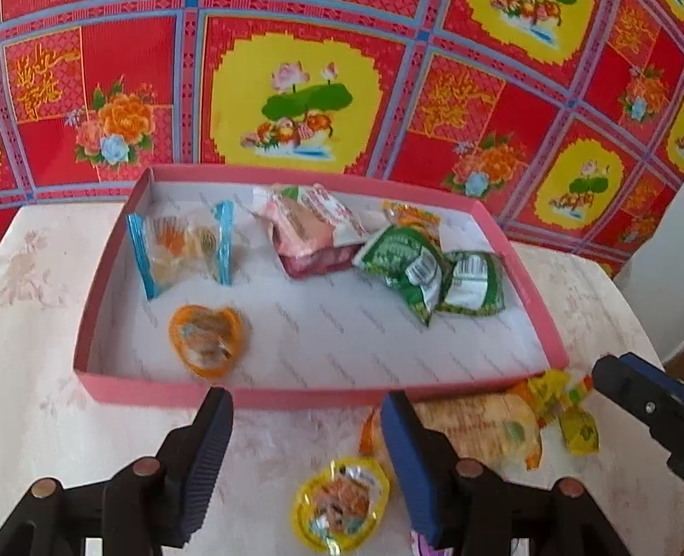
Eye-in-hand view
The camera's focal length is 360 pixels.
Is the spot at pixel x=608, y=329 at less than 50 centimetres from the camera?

Yep

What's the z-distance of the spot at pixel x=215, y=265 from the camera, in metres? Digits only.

0.203

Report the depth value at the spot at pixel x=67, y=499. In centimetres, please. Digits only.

5.1

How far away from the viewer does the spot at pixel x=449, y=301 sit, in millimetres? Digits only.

234

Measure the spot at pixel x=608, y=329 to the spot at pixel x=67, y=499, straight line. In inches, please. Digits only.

15.9

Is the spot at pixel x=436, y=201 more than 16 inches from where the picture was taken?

Nope

